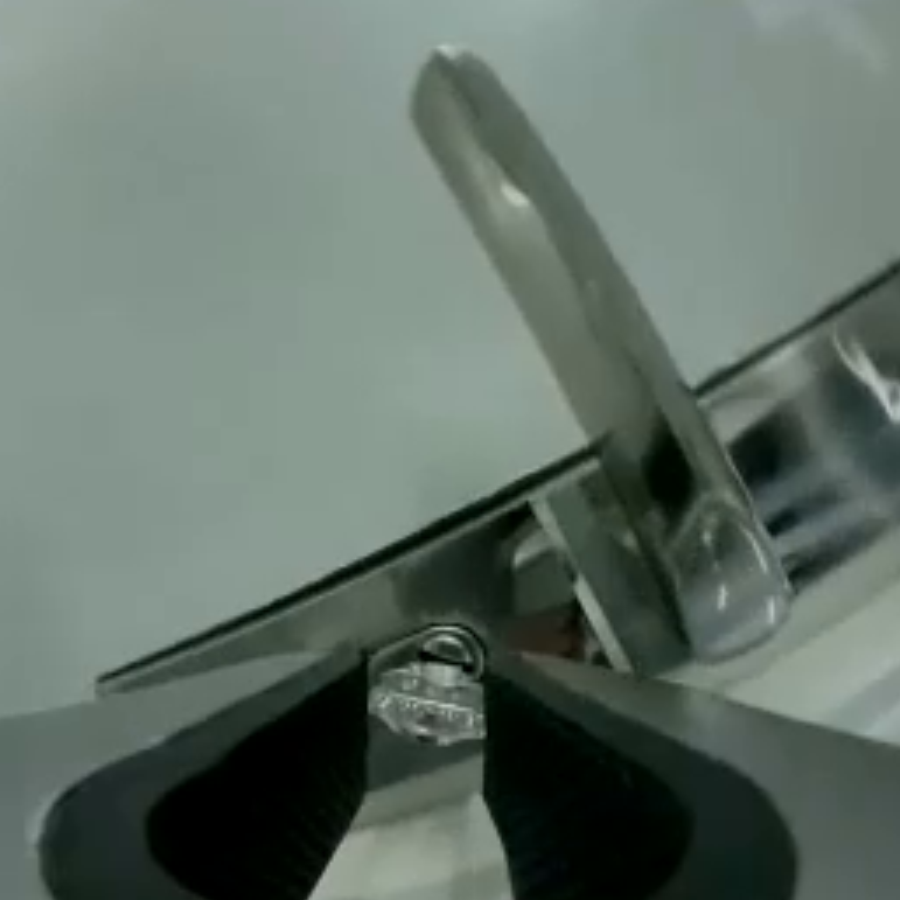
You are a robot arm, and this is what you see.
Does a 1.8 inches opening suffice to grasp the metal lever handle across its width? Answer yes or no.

yes

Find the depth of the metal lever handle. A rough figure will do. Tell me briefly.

Depth: 3 inches.

